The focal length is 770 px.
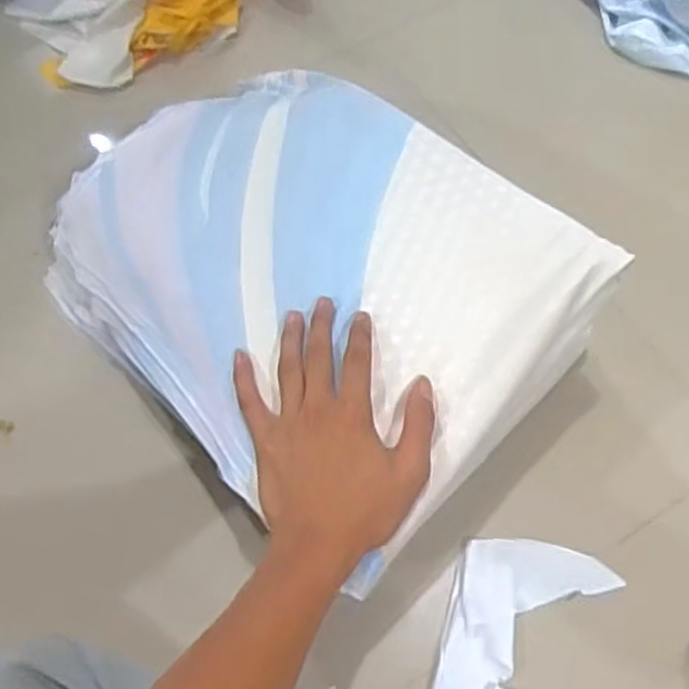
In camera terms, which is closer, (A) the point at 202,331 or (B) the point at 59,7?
(A) the point at 202,331

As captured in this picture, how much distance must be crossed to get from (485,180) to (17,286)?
1.466ft

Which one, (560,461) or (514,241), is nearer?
(514,241)

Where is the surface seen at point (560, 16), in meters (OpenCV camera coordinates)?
(0.256, -0.388, 0.900)

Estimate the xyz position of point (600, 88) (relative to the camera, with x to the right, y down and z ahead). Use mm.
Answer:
(283, -283, 841)

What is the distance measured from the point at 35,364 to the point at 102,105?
338 mm

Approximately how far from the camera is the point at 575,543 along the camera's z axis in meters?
0.603

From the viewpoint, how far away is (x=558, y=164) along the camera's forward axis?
78.6 cm

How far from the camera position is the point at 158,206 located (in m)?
0.608

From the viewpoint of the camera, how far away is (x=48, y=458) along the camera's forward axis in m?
0.681

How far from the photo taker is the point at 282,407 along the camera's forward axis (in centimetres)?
51.3

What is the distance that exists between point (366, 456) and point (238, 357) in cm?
12.5

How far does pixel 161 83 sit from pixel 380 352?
1.742 ft

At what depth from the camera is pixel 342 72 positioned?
85.9cm

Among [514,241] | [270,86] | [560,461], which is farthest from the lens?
[270,86]

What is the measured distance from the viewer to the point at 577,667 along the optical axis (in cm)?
56.3

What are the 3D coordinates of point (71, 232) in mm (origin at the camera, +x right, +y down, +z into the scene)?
(-229, -94, 649)

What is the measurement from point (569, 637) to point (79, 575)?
0.393m

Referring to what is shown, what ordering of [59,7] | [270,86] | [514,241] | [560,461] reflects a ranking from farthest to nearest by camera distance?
[59,7] → [270,86] → [560,461] → [514,241]

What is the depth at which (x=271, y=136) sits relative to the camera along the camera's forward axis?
2.088 ft

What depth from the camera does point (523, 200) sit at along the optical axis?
22.68 inches

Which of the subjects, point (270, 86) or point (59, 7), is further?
point (59, 7)

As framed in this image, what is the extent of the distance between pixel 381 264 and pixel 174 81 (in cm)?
46.9
